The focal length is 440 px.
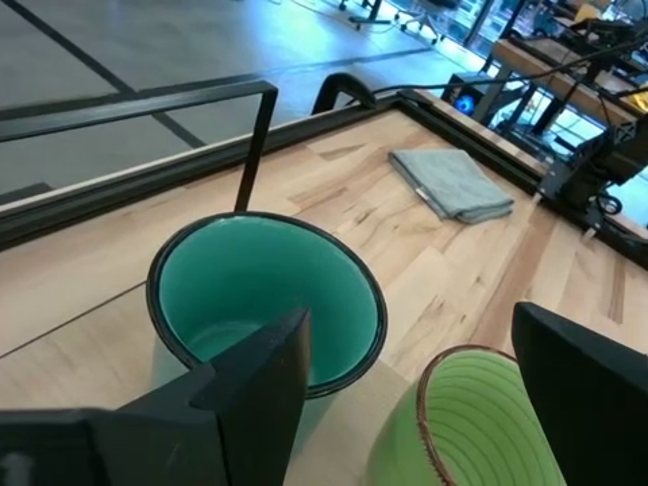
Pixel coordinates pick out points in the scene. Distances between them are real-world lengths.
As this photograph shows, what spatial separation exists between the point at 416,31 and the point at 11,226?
5032 millimetres

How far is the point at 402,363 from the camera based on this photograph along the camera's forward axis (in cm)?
38.9

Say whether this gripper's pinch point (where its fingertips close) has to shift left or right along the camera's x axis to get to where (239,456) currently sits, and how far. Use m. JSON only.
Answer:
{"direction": "left", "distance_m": 0.034}

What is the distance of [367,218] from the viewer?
53.3cm

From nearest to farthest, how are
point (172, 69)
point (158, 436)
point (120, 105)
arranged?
point (158, 436) < point (120, 105) < point (172, 69)

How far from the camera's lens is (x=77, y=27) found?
2.444 meters

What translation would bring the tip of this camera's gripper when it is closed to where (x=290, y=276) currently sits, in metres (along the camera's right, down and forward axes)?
(-0.041, -0.001, 0.156)

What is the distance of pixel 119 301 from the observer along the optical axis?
1.139 feet

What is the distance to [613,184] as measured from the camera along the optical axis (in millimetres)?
688

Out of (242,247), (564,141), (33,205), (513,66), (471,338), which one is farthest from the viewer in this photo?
(564,141)

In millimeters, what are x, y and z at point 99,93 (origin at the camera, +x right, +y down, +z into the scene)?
(-1000, -669, 2071)

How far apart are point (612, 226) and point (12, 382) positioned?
82.6 centimetres

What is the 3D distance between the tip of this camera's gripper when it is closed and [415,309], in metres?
0.348

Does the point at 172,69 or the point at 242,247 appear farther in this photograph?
the point at 172,69

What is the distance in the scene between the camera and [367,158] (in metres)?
0.641

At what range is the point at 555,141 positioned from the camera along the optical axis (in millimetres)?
3331

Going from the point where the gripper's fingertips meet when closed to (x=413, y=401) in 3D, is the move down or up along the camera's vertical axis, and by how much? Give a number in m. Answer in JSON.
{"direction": "down", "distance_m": 0.051}

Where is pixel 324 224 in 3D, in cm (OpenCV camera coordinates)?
(0.2, -2.0, 49.6)

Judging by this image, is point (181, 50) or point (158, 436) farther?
point (181, 50)

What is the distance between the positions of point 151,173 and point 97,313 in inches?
6.42

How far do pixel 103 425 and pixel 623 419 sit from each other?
68 mm

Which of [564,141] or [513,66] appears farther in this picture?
[564,141]

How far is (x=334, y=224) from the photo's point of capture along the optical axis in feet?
1.646

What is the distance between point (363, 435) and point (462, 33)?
4765mm

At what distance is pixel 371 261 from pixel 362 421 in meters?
0.219

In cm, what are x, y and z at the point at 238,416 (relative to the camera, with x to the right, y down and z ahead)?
(-1.2, 2.5, 6.4)

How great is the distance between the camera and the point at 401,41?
4.425 m
